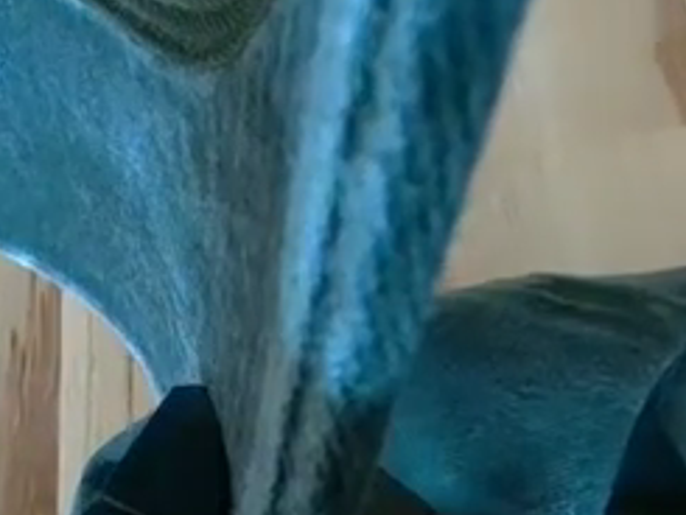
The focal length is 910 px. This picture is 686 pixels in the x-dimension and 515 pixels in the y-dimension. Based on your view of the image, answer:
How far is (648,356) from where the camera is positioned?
137mm

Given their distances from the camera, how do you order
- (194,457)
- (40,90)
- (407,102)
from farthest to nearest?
(40,90) > (194,457) > (407,102)

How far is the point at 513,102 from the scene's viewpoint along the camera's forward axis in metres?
0.268

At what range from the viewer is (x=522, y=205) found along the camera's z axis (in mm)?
251

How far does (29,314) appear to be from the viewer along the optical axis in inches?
8.81

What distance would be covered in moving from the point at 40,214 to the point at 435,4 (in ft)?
0.327

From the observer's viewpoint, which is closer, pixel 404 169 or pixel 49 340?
pixel 404 169

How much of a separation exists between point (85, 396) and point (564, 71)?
0.162m

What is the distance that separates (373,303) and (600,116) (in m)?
0.221

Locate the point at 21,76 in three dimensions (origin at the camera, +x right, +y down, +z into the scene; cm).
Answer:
(-4.7, -2.7, 12.8)

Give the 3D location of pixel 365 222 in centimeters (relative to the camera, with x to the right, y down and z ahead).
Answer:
(0.1, -0.2, 5.9)

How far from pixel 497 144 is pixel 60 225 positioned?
0.500 ft

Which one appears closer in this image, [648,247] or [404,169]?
[404,169]

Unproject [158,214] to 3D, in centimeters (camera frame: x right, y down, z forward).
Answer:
(-2.4, -0.6, 11.7)

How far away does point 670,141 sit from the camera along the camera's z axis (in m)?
0.265

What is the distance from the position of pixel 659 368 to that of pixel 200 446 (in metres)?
0.075

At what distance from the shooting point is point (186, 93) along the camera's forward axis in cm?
10.5

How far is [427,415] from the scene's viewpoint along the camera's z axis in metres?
0.141

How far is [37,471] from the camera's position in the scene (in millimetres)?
206

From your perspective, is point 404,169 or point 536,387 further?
point 536,387

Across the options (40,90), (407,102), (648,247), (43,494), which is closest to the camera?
(407,102)

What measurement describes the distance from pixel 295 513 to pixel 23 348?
171mm

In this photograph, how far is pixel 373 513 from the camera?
0.075 m
